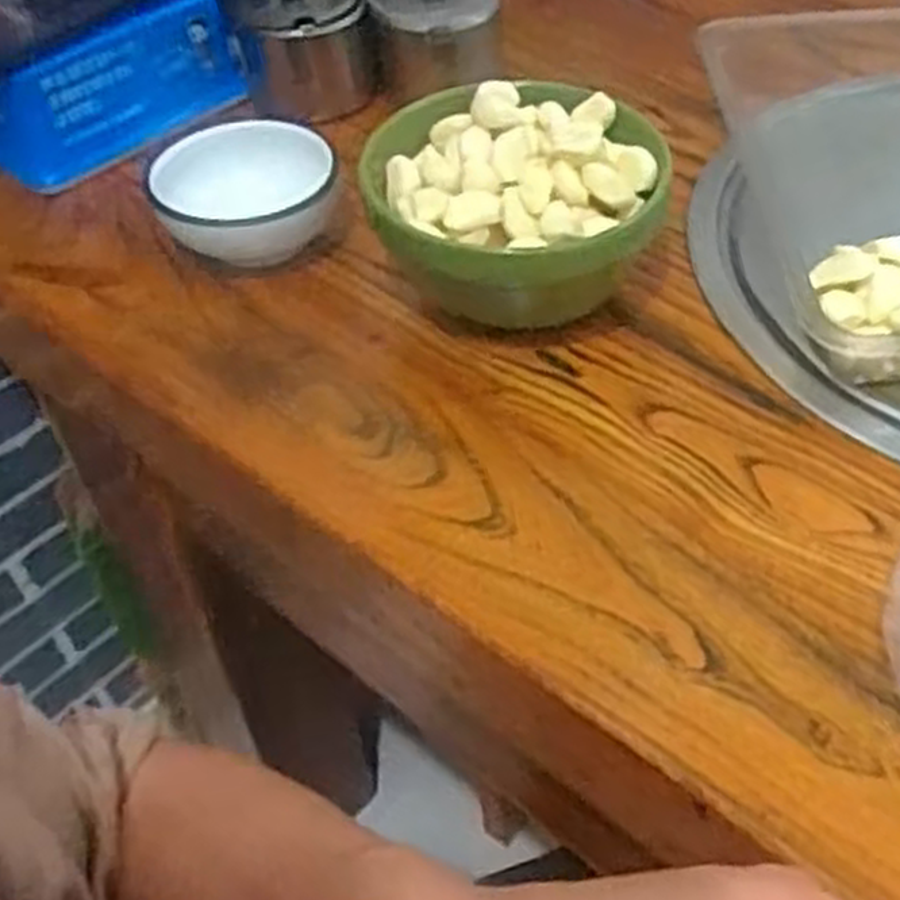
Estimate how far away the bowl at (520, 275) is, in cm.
54.5
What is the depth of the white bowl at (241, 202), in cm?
57.5
